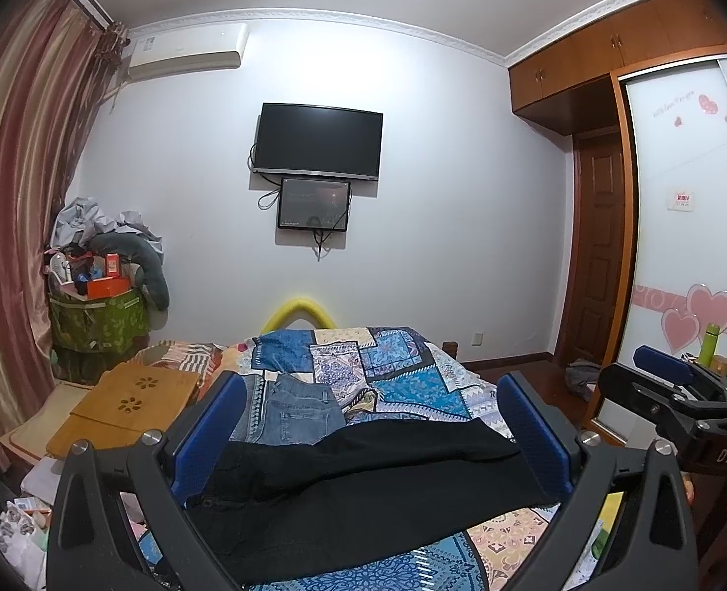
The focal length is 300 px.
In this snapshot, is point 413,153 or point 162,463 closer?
point 162,463

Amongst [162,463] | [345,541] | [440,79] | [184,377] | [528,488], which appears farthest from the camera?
[440,79]

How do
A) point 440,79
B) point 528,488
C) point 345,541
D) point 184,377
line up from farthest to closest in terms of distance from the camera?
point 440,79, point 184,377, point 528,488, point 345,541

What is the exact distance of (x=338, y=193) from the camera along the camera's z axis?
164.6 centimetres

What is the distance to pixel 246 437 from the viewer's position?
61.7 cm

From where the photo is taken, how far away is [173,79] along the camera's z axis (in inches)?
51.24

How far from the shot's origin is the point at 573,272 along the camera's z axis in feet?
6.878

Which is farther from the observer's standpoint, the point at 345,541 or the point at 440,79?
the point at 440,79

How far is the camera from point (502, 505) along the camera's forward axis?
0.329m

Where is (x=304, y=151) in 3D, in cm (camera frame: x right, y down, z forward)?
(-34.2, -81.5, 155.8)

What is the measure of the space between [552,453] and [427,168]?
1968 millimetres

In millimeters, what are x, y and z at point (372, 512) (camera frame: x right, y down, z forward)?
(10, 290, 325)

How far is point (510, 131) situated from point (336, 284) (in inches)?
69.31

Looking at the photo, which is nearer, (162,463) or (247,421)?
(162,463)

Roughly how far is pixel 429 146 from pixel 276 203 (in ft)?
3.430

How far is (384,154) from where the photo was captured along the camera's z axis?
5.653 ft

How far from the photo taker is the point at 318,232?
5.710 feet

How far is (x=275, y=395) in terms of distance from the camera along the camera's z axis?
76.0cm

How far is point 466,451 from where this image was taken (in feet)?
1.608

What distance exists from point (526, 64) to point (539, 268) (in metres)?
1.684

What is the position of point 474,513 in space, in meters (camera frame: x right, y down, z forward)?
(0.150, 0.303, 0.315)

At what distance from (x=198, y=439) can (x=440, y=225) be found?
196.8 centimetres

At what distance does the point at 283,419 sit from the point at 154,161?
1746mm
